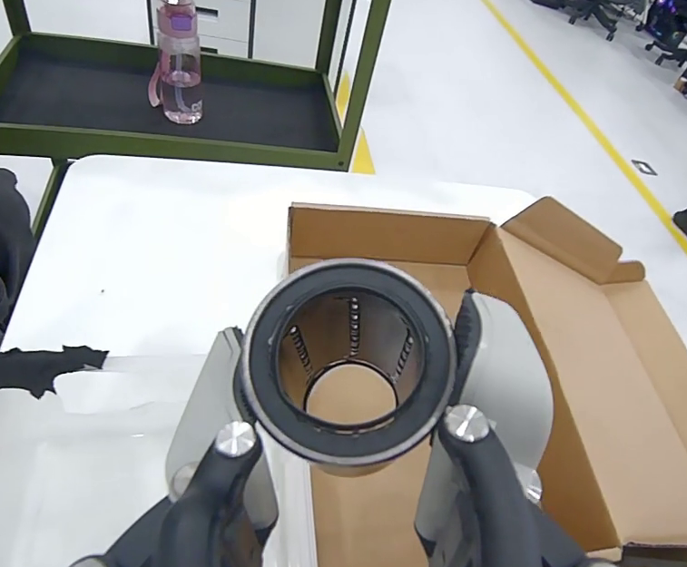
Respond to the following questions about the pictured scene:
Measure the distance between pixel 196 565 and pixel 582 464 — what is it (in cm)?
32.3

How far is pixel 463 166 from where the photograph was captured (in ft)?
5.819

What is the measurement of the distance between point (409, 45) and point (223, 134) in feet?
6.375

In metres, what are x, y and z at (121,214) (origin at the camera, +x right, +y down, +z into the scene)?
(-0.237, -0.072, 0.477)

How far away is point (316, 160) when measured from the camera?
0.844 m

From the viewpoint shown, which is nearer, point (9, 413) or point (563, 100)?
point (9, 413)

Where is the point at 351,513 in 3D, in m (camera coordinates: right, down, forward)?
(0.004, 0.174, 0.310)

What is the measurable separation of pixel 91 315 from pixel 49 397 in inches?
4.95

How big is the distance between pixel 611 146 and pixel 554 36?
4.857 feet

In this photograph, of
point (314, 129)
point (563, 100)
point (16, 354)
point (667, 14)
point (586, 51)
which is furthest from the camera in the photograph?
point (667, 14)

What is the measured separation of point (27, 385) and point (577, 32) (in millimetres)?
4261

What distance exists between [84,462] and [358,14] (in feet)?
9.425

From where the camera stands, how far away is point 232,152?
80.8 cm

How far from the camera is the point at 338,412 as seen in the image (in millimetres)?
362

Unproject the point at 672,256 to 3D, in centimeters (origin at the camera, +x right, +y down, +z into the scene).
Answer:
(131.7, -11.8, 163.7)

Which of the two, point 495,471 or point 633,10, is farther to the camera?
point 633,10

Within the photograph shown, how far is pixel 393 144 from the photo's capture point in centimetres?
177.8

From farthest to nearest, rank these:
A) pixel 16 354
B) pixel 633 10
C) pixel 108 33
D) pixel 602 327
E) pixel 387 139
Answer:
1. pixel 633 10
2. pixel 108 33
3. pixel 387 139
4. pixel 602 327
5. pixel 16 354

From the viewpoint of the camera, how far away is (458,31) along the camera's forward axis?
2761 mm

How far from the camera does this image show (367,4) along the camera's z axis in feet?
8.932

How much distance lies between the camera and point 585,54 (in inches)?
120.16

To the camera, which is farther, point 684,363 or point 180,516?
point 684,363

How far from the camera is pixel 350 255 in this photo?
47.6 centimetres
